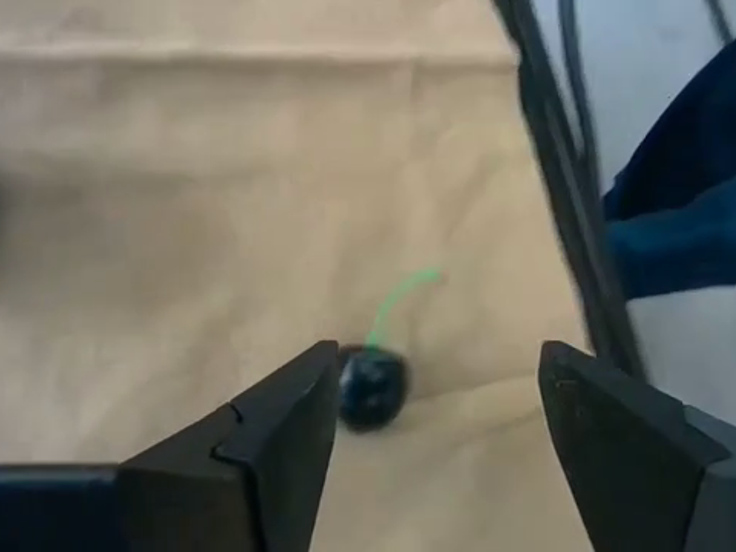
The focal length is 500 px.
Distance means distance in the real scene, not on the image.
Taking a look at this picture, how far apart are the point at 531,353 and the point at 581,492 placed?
0.079 m

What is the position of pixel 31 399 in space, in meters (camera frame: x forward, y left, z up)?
(0.127, 0.083, -0.030)

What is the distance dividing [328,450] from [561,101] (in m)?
0.160

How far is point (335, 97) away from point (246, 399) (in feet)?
0.391

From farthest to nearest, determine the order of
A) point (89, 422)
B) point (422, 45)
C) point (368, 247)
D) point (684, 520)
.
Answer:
point (422, 45), point (368, 247), point (89, 422), point (684, 520)

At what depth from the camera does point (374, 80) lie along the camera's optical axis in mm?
172

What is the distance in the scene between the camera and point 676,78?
1439mm

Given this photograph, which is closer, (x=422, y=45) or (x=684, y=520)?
(x=684, y=520)

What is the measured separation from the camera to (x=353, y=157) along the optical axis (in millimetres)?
163

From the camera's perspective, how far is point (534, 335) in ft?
0.535

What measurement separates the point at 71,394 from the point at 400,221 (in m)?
0.103

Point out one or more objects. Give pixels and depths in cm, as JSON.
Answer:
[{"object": "small dark cherry", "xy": [368, 388], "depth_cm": 13.4}]

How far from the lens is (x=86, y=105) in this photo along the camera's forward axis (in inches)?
5.83

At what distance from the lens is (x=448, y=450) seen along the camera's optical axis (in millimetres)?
147

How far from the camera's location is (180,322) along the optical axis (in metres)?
0.139

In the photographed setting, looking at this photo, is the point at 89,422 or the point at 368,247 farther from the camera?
the point at 368,247

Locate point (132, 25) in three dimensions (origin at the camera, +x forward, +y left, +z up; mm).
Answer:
(157, 72, 77)

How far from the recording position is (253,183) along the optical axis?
0.504ft
